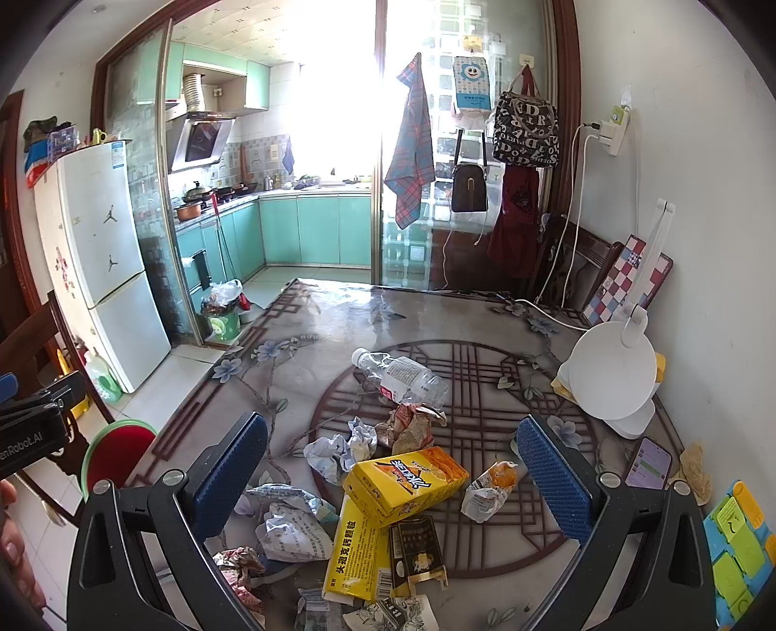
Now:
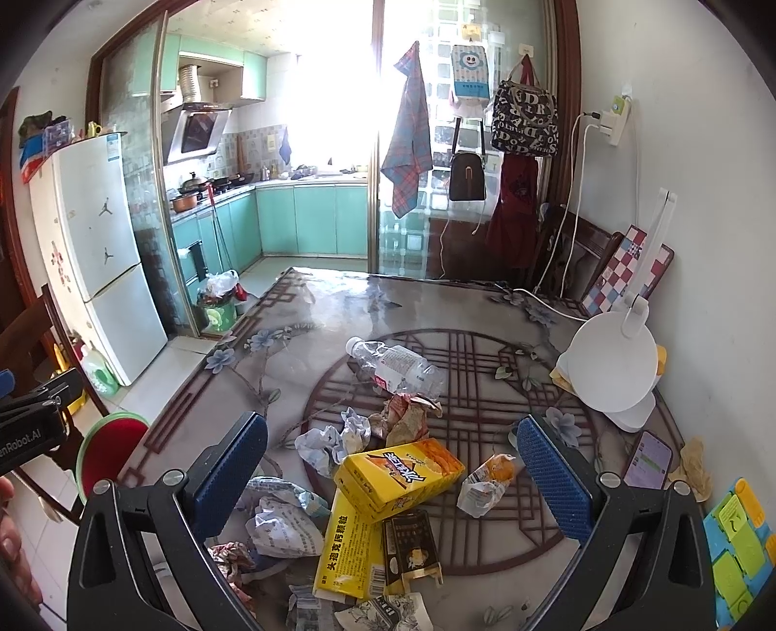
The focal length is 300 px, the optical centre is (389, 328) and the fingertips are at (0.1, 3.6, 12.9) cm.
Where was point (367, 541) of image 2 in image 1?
[375, 546]
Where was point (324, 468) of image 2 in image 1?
[332, 476]
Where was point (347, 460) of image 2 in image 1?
[355, 467]
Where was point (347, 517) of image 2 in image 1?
[355, 522]
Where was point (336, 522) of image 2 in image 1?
[344, 527]
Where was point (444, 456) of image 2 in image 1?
[449, 463]
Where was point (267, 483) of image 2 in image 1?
[278, 489]
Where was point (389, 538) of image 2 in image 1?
[396, 542]
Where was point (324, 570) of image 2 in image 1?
[333, 573]
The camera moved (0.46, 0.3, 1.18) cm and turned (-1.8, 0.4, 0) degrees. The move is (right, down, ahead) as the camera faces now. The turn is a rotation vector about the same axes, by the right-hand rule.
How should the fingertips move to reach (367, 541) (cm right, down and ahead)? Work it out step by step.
Same point in image 1: (375, 546)
Lens distortion: too large to triangulate
Depth: about 21.4 cm
Right of the camera: about -1.9 cm
Down from the camera: about 18.8 cm
Offset = (right, down, depth) - fingertips = (-1.9, 18.8, 21.4) - (0.1, 3.6, 12.9) = (-2.0, 15.2, 8.5) cm
Between the fingers? no
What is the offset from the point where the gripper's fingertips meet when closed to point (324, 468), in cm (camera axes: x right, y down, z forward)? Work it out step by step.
Same point in image 1: (332, 476)
Lens distortion: too large to triangulate
Depth: about 29.4 cm
Right of the camera: about -7.0 cm
Down from the camera: about 15.2 cm
Offset = (right, down, depth) - fingertips = (-7.0, 15.2, 29.4) - (0.1, 3.6, 12.9) = (-7.1, 11.6, 16.5) cm
Between the fingers? no
